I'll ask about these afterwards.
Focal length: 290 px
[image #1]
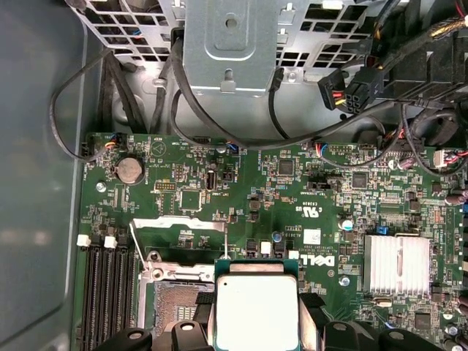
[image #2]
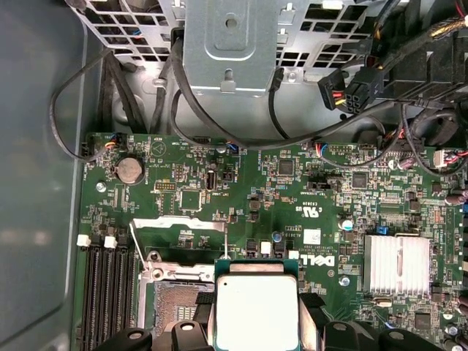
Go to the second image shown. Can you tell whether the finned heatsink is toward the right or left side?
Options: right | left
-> right
